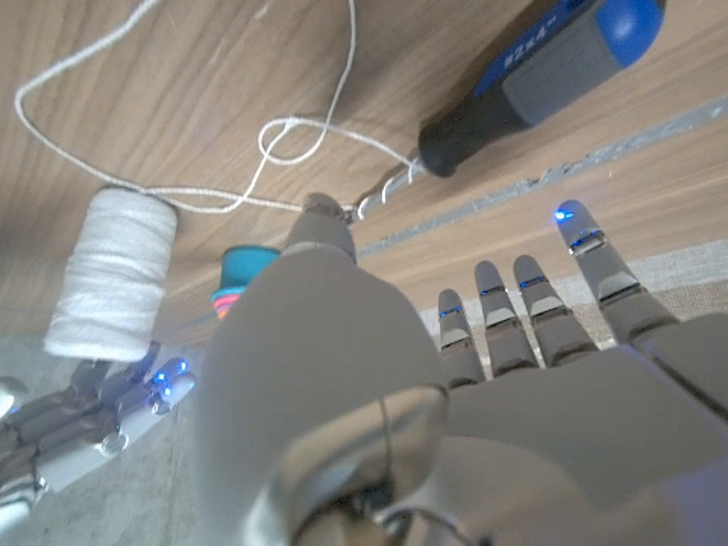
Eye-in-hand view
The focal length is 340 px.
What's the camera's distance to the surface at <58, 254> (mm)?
The depth is 355 millimeters.
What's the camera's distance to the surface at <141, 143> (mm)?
That's 210 millimeters.
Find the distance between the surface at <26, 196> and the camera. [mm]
263 millimeters from the camera.
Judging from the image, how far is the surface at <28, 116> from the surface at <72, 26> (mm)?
roughly 70 millimeters
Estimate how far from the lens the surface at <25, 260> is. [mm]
Looks like 369 millimeters.
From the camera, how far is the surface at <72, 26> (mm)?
I'd estimate 151 millimeters.
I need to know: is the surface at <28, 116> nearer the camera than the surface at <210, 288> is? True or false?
True.
